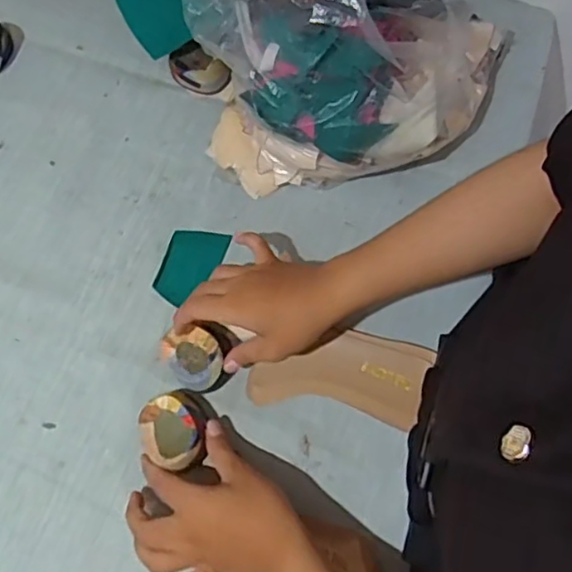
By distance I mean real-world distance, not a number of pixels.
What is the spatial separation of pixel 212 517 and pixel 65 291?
25.0cm

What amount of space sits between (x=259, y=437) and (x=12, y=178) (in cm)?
35.6

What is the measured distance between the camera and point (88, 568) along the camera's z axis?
57.1 centimetres

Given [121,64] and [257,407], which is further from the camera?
[121,64]

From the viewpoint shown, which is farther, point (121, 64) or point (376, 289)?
point (121, 64)

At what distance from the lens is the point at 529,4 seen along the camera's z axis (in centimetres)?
62.4

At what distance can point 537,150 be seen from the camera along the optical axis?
0.407 m

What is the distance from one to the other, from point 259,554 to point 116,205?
1.100ft

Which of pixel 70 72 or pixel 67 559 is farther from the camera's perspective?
pixel 70 72

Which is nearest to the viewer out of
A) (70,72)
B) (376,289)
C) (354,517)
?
(376,289)

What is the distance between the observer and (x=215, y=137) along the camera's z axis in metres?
0.620

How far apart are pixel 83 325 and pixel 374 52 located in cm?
36.0

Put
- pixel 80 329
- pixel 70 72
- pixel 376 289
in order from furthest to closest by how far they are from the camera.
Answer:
pixel 70 72
pixel 80 329
pixel 376 289

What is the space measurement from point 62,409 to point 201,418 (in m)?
0.129

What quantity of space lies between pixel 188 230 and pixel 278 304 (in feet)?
0.506

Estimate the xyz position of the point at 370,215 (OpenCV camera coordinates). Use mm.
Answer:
(83, -72, 598)

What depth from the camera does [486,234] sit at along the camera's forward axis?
17.12 inches

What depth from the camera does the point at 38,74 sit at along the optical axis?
2.211 feet

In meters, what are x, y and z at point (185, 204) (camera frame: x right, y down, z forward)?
(-0.098, -0.086, 0.622)

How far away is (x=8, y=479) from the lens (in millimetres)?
588

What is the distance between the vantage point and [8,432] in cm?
59.4

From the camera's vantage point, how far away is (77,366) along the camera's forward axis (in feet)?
1.961

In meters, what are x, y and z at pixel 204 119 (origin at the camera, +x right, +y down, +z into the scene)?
(-0.085, -0.179, 0.644)
